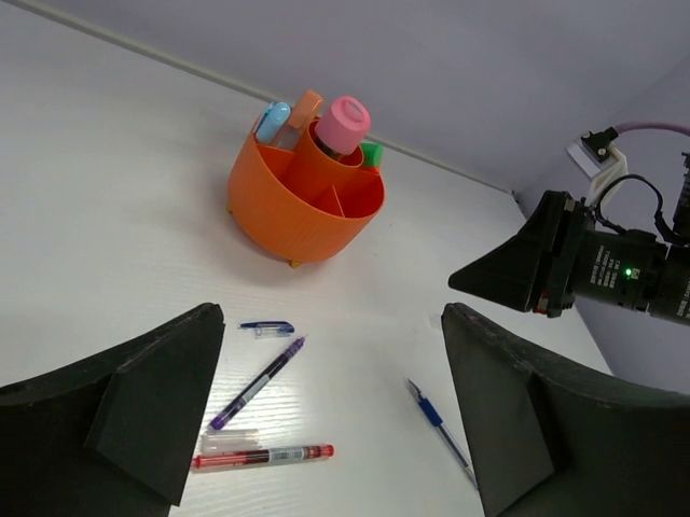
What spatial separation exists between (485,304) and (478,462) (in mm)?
518

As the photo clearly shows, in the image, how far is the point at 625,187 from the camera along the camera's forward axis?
783 mm

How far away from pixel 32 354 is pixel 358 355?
0.267 m

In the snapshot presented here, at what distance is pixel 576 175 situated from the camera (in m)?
0.867

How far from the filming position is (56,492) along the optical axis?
7.1 cm

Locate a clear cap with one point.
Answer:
(228, 439)

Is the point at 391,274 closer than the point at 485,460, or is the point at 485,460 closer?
the point at 485,460

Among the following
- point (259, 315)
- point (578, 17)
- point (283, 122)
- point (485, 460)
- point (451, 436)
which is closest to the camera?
point (485, 460)

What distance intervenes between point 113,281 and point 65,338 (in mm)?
57

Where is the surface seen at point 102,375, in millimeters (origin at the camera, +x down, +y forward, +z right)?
(22, 83, -49)

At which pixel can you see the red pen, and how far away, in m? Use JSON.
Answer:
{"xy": [261, 457], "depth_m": 0.310}

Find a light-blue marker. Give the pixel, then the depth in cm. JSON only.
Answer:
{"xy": [273, 119], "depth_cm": 36.0}

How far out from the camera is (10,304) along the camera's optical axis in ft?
0.930

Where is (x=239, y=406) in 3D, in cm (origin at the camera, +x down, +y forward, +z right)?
(10.9, 32.4, -8.3)

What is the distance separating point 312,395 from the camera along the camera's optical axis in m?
0.371

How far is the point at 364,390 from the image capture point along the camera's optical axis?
1.329ft

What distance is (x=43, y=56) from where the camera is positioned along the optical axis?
1.390 feet

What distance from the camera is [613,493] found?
2.41 inches

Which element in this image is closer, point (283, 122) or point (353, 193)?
point (283, 122)

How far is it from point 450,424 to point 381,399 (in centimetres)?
8.8

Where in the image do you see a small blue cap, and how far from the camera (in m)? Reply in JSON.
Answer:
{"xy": [266, 327], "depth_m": 0.384}
